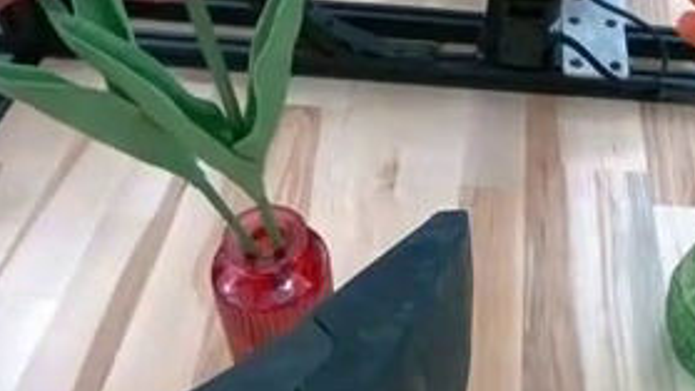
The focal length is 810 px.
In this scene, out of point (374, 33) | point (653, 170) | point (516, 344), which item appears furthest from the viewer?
point (374, 33)

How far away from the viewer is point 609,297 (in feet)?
1.564

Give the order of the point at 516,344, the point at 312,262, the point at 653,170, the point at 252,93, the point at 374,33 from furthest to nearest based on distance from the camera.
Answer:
the point at 374,33 → the point at 653,170 → the point at 516,344 → the point at 312,262 → the point at 252,93

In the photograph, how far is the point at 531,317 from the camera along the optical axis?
1.554ft

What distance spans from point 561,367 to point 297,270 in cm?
17.7

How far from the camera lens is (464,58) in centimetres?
60.9

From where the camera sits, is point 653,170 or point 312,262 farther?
point 653,170

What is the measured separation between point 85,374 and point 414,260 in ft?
1.394

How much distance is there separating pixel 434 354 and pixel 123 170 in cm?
52.3

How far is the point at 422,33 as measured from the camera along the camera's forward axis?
2.095 feet

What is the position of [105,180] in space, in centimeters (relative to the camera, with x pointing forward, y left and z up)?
(57.5, 15.4, 1.2)

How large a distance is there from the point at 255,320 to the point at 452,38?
0.341 metres

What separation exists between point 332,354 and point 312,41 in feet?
1.810

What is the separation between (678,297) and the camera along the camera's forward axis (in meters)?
0.417

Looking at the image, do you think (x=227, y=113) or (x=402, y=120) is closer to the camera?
(x=227, y=113)

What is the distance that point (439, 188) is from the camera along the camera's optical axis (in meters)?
0.547

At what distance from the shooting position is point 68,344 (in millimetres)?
492

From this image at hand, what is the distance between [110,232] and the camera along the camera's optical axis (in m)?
0.543

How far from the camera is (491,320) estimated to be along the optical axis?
47.5 cm

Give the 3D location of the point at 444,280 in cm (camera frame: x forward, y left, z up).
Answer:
(8.3, -1.0, -0.9)

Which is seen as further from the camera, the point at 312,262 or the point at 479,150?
the point at 479,150

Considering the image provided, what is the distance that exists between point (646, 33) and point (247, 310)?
413 mm

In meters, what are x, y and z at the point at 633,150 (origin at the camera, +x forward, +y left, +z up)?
(0.555, -0.206, 0.031)
